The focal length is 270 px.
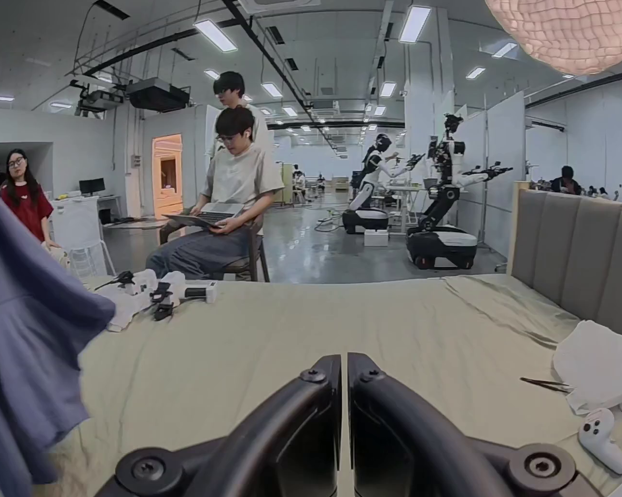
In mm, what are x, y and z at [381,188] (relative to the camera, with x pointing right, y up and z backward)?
(1066, 918, -3992)

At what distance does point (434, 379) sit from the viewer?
46.4cm

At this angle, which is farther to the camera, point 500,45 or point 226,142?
point 500,45

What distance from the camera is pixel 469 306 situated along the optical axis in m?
0.724

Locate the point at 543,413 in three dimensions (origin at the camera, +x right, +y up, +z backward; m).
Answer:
(0.388, -0.300, -0.300)

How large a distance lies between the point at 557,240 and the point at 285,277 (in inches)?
89.05

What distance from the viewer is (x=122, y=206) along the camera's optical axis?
20.567 feet

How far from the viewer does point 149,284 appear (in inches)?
35.04

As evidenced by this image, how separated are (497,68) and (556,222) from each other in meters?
7.483

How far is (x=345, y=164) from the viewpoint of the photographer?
23.194 feet

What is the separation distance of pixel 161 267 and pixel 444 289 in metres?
1.310

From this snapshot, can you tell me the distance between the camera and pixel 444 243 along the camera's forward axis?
2.313 meters

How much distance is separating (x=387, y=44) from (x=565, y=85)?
4.839m

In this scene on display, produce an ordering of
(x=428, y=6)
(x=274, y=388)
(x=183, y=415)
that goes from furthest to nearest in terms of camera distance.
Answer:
(x=428, y=6) > (x=274, y=388) > (x=183, y=415)

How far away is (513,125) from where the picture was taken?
6.609 feet

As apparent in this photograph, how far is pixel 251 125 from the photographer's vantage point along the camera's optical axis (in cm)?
145.8

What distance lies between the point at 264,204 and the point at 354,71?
270.79 inches

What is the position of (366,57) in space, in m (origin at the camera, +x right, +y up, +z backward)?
(1.306, 4.978, -5.900)

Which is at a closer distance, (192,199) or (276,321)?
(276,321)

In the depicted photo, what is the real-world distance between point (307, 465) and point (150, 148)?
8.368 m

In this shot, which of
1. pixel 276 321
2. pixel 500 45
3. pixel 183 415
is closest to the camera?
pixel 183 415

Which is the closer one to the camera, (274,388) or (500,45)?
(274,388)

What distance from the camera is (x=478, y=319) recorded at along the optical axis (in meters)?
0.643
